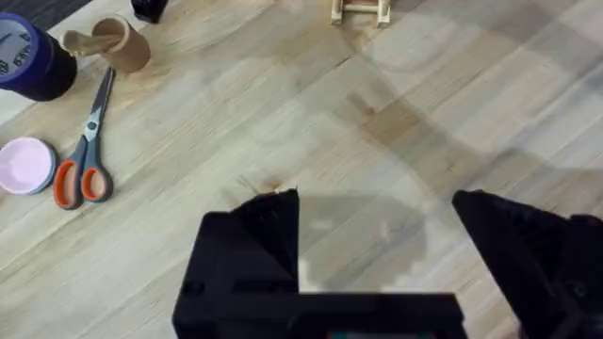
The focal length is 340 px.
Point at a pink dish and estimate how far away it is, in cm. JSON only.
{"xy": [27, 166], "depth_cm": 48.2}
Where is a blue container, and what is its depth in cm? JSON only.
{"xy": [28, 56], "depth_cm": 43.7}
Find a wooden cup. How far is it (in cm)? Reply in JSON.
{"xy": [118, 42], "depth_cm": 46.0}
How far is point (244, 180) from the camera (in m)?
0.476
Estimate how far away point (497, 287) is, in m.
0.440
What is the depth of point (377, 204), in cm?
46.3
